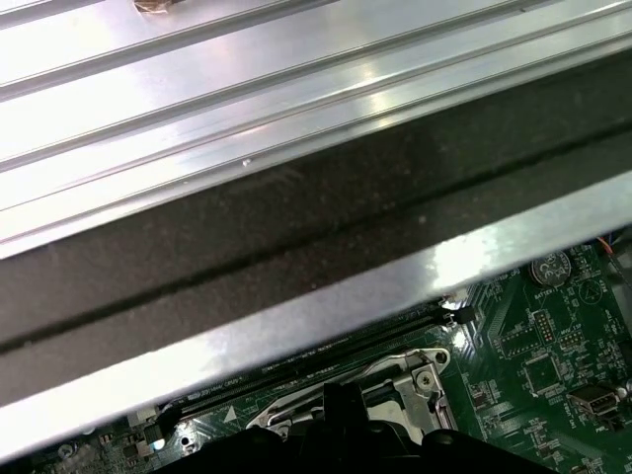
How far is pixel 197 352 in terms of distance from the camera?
0.125ft

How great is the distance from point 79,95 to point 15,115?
3.4 cm

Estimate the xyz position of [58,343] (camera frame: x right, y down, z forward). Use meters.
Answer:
(-0.025, 0.010, 0.037)

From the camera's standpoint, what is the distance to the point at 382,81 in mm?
226

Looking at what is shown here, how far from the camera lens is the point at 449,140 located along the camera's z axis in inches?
1.58

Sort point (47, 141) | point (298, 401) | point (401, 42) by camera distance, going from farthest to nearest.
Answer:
point (401, 42) > point (47, 141) > point (298, 401)

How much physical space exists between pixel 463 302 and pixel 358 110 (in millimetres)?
120

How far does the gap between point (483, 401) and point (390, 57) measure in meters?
0.19

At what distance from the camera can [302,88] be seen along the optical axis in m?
0.22

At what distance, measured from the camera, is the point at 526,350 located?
19.2cm

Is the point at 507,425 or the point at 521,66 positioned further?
the point at 521,66

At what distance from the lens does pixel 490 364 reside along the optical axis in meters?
0.19

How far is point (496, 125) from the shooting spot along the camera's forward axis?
0.133 ft

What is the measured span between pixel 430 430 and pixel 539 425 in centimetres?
5.8

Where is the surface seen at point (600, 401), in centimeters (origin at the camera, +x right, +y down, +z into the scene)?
(13.2, 7.3, 17.8)

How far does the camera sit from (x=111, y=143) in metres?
0.21

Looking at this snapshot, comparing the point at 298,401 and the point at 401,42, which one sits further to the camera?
the point at 401,42

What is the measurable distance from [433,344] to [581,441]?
8.8cm

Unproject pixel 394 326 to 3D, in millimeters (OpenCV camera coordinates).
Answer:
(38, 40, 188)

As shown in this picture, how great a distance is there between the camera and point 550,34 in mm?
236

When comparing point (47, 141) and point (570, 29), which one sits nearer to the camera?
point (47, 141)

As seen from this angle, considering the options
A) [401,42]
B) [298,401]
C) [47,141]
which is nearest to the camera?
[298,401]

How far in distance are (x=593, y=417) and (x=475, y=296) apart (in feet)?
0.27
